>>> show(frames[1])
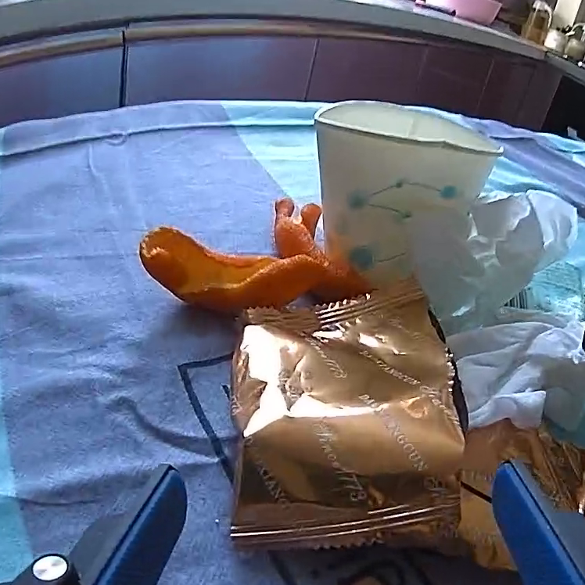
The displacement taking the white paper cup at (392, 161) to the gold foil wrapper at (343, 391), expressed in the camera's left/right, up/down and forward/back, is 19 millimeters to the left, 84 millimeters down and 31 millimeters back.
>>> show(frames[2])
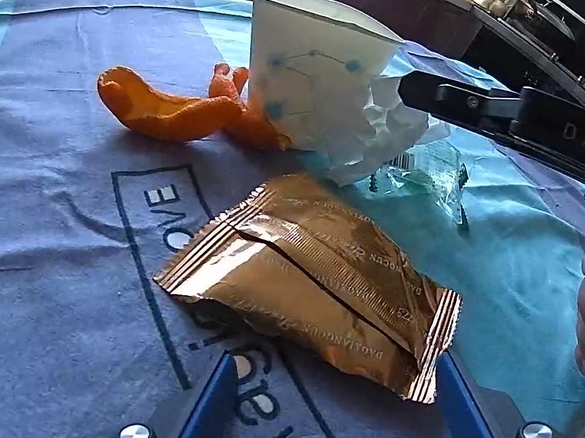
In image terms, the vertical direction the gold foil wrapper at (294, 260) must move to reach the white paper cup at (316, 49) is up.
